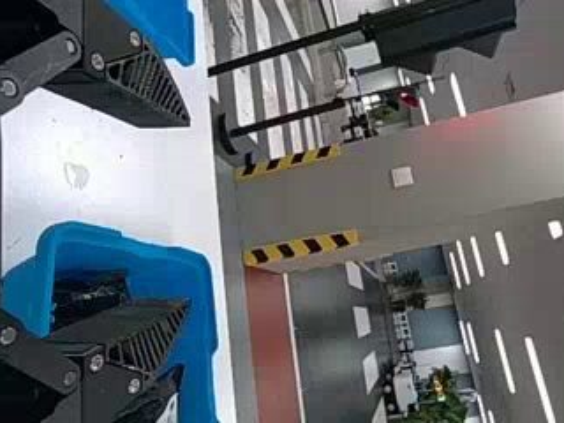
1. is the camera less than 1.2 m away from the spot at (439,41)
No
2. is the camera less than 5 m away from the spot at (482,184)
Yes
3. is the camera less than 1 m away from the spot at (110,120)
Yes
